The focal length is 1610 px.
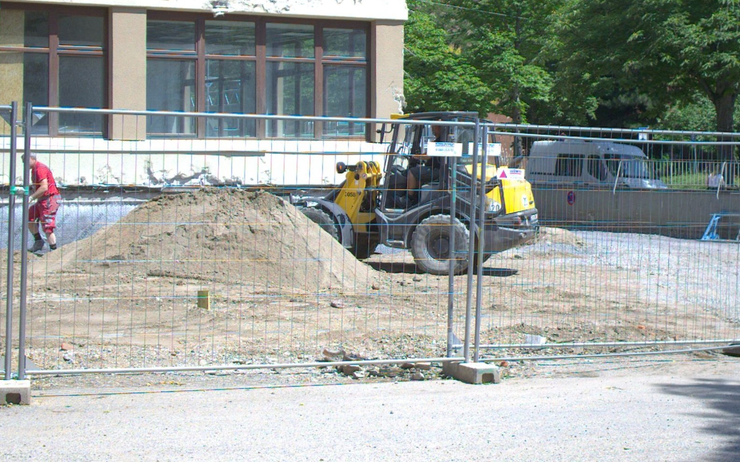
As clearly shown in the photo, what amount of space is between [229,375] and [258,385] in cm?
41

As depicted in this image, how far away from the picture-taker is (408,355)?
552 inches

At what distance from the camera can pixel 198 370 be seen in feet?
42.0

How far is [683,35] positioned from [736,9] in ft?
5.03

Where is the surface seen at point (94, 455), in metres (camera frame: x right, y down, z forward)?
(-1.58, 1.28, 9.26)

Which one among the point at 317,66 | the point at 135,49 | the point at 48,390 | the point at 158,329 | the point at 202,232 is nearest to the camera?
the point at 48,390

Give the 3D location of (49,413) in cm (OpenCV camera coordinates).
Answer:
(-213, 120, 1073)

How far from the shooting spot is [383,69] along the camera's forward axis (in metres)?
34.1

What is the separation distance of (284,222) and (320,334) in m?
6.74

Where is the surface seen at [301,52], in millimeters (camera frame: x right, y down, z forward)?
(-1415, -3678, 33274)

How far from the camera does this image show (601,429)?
1029 centimetres

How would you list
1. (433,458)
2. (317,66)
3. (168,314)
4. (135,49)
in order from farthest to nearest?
(317,66), (135,49), (168,314), (433,458)

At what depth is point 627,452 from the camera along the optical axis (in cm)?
941

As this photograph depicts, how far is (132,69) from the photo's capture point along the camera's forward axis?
31258 mm

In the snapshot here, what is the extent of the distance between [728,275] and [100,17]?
13273 mm

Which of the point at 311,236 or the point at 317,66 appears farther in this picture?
the point at 317,66

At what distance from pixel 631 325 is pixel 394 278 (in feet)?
18.1

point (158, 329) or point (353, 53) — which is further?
point (353, 53)

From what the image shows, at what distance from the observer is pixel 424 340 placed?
594 inches

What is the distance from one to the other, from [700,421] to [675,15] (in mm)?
32778

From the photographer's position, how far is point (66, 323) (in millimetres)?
16496

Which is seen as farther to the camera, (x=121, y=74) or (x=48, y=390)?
(x=121, y=74)

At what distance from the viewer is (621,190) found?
42520mm
